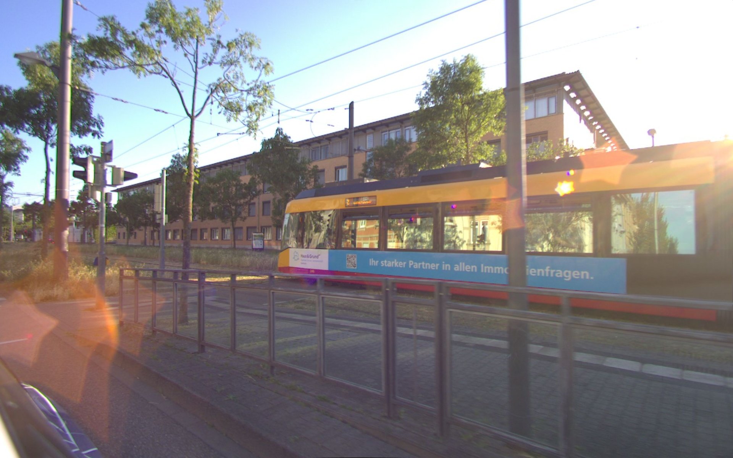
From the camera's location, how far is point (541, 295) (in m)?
7.99

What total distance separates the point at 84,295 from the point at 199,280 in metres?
4.32

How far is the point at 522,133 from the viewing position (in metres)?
2.27

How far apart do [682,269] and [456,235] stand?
13.9 feet

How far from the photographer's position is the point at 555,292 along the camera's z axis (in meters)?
7.84

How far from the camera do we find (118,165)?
8322 millimetres

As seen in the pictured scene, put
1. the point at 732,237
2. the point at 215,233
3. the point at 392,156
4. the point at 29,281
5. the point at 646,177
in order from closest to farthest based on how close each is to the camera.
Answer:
the point at 732,237 < the point at 646,177 < the point at 29,281 < the point at 392,156 < the point at 215,233

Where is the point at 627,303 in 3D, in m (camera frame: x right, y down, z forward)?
(4.94, 1.36, 7.05)

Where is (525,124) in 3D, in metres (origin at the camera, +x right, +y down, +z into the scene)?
(0.98, -0.59, 2.26)

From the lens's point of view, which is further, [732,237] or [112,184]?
[112,184]

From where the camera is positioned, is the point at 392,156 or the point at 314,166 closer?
the point at 392,156

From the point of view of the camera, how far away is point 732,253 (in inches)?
239

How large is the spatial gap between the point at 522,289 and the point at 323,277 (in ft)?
20.5

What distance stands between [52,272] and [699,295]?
15.6 metres

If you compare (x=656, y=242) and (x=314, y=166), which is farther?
(x=314, y=166)

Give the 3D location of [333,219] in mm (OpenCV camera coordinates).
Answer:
(-1008, -279, 13765)

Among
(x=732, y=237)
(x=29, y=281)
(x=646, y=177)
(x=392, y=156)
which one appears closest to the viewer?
(x=732, y=237)

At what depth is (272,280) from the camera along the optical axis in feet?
45.3

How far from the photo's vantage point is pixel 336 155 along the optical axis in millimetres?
45994

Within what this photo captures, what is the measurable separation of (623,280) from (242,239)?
186 feet

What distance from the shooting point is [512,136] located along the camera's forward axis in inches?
89.6

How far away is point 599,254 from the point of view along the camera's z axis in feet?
24.1

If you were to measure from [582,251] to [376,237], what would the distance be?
5381 millimetres
